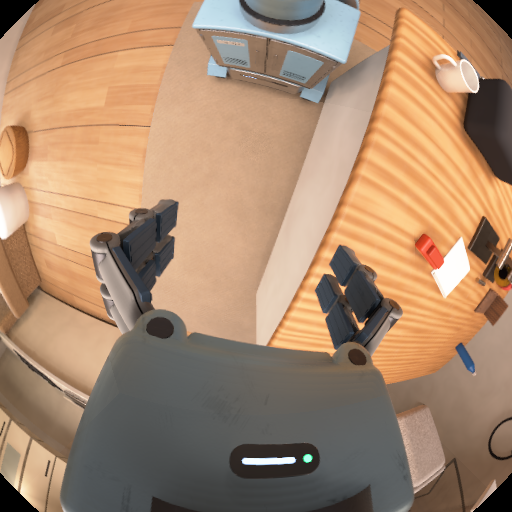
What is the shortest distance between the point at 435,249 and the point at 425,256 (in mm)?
38

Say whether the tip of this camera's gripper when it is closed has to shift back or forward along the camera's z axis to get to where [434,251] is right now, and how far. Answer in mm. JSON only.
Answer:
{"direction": "forward", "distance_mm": 212}

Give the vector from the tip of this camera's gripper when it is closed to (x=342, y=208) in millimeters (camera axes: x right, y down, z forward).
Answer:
(177, -92, 228)

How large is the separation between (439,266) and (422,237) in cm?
10.6

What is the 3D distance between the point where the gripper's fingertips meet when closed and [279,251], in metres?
0.86

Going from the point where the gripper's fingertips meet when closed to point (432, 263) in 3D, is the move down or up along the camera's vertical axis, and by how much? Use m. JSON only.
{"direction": "down", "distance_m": 0.024}

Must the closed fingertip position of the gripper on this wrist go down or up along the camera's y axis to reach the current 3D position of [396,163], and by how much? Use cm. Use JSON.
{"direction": "up", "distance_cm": 18.5}

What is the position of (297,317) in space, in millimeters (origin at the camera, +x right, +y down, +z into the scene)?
(114, 169, 531)

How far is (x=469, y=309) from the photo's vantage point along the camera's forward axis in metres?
0.59

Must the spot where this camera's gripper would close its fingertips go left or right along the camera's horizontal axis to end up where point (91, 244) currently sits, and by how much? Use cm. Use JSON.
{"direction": "left", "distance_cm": 6.8}

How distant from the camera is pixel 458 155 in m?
0.28

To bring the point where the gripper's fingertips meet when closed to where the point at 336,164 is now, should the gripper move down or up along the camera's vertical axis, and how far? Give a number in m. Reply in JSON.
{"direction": "up", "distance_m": 0.274}

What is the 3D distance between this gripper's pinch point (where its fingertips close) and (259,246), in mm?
1086

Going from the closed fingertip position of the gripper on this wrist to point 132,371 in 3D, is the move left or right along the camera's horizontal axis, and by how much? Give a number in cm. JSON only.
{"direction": "left", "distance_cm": 2.6}

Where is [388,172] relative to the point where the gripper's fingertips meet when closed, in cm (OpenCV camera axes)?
(27.0, -16.5, 17.6)

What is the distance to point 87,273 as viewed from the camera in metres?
1.39

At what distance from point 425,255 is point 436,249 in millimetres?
36

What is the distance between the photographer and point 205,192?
3.464ft

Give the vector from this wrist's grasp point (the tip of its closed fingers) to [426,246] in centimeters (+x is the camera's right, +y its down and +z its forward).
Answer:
(42.1, -1.9, 22.4)

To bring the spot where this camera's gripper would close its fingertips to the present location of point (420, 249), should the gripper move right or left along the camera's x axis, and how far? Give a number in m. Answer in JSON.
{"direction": "right", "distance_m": 0.408}
